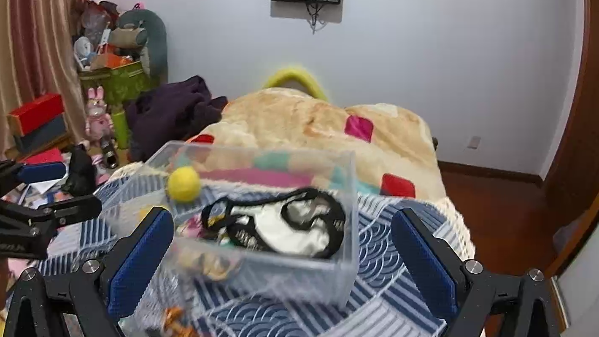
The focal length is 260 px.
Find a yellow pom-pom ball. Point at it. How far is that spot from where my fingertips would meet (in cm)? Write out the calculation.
Where the fingertips would meet: pixel (282, 211), depth ~ 12.9 cm
Yellow pom-pom ball: pixel (183, 186), depth ~ 32.1 cm
Ahead = object depth - fingertip depth = 32.1 - 12.9 = 19.2 cm
Right of the fingertips ~ -12.7 cm
Down from the fingertips ~ 2.4 cm
Total distance = sqrt(ahead**2 + right**2 + down**2) = sqrt(19.2**2 + (-12.7)**2 + 2.4**2) = 23.1 cm
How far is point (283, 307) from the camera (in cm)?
20.5
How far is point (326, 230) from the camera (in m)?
0.243
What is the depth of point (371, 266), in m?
0.234
